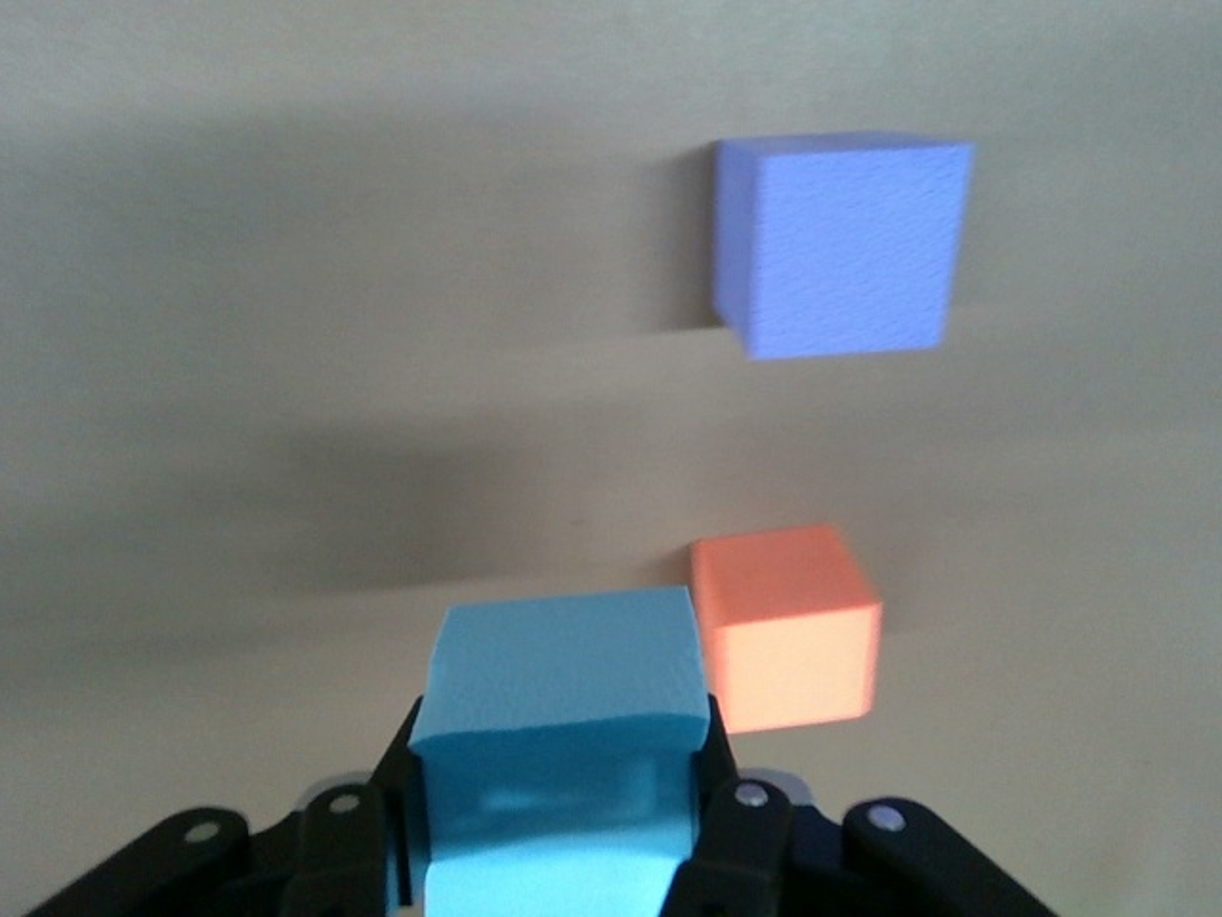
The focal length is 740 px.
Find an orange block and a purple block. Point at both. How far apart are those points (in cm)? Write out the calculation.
Orange block: at (787, 627), depth ~ 28.4 cm
Purple block: at (837, 245), depth ~ 21.2 cm
Offset in the image plane ~ 12.6 cm
Depth offset = 28.4 - 21.2 = 7.2 cm
Straight-line distance = sqrt(offset in the image plane**2 + depth offset**2) = sqrt(12.6**2 + 7.2**2) = 14.5 cm
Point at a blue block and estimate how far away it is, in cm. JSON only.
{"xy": [556, 736], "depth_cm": 12.7}
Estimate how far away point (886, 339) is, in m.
0.227
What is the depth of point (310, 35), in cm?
22.8
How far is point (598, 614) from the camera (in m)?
0.161
